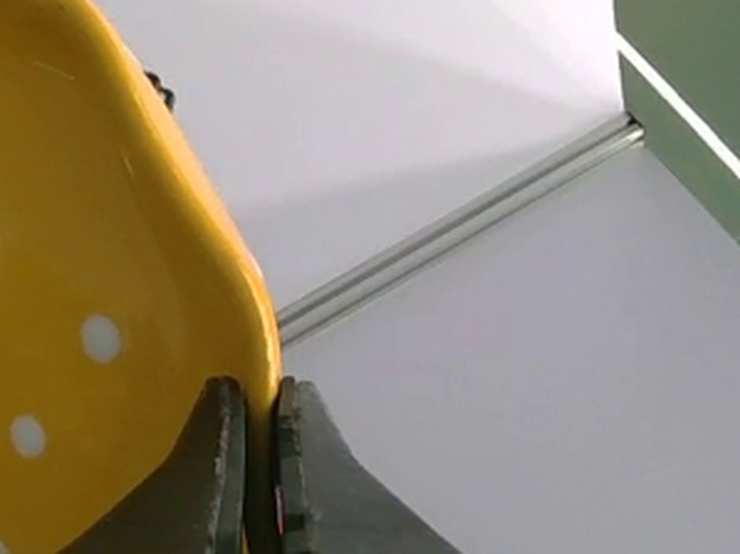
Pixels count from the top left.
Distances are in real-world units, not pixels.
Going straight from pixel (132, 238) to pixel (21, 30) covers 42 mm.
The distance of pixel (147, 132) from pixel (721, 466) is about 821 mm.
Measured from the camera, pixel (721, 466) is 874 mm away.
In camera coordinates, pixel (310, 90) has a depth of 812 mm.
In camera coordinates, pixel (132, 238) has a depth of 160 mm.
Looking through the camera, pixel (58, 251) is about 165 mm away.
Pixel (21, 30) has a depth from the camera of 164 mm.
The straight-line distance between pixel (360, 325) and pixel (310, 90) is 306 mm.
